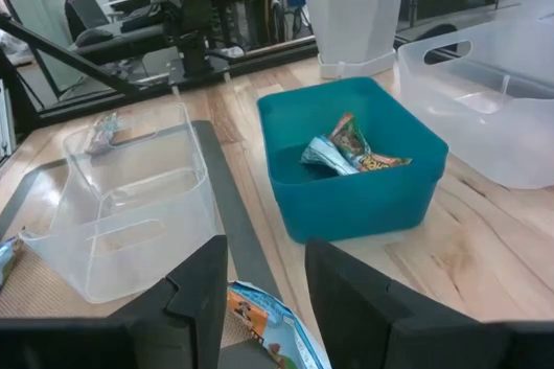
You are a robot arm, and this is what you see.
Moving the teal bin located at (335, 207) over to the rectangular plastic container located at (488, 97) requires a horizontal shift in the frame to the right.
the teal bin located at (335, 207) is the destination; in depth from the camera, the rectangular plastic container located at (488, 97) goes closer
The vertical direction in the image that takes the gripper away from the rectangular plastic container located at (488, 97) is down.
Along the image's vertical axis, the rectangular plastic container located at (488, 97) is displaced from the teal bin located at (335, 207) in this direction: up.
